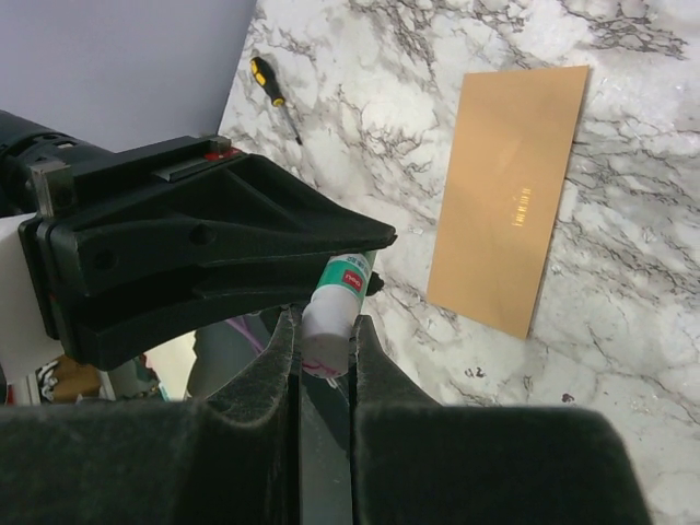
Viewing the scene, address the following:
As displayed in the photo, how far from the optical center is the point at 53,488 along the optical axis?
31mm

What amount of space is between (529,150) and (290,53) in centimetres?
37.9

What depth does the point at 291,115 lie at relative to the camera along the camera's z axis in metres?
0.589

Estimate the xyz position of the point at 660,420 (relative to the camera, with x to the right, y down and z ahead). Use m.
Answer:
(0.218, 0.110, 0.301)

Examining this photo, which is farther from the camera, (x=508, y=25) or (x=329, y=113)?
(x=329, y=113)

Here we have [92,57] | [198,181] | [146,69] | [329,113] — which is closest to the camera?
[198,181]

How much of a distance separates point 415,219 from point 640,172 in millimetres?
203

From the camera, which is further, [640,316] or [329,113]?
[329,113]

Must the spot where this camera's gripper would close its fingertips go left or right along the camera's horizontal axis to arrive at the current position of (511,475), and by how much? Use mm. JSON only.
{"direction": "right", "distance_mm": 17}

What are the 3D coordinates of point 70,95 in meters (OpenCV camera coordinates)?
(-0.418, -0.251, 0.625)

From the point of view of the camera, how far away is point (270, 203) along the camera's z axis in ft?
0.607

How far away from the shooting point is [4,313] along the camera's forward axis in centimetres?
14.0

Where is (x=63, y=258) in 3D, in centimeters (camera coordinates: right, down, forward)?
(-9.1, -0.2, 13.3)

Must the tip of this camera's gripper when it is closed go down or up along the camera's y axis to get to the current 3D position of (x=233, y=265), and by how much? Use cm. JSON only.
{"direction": "up", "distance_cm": 2.0}

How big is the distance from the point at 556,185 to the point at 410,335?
8.26 inches

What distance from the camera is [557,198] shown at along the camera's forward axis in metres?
0.341

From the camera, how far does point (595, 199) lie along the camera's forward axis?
0.322 meters

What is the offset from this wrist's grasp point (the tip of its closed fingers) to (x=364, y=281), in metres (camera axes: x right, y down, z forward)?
(0.010, -0.013, 0.023)

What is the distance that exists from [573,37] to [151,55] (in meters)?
0.595

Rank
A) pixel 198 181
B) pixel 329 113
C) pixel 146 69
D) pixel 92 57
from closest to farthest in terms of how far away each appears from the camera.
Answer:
pixel 198 181
pixel 329 113
pixel 92 57
pixel 146 69

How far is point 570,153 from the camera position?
33.3 centimetres

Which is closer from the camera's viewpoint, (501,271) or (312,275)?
(312,275)

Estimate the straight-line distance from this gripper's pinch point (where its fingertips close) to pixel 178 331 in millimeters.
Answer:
69

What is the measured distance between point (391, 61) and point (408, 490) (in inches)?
19.22

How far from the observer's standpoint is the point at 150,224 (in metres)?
0.143

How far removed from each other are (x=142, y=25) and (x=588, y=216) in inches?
25.41

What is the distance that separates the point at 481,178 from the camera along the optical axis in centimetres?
38.7
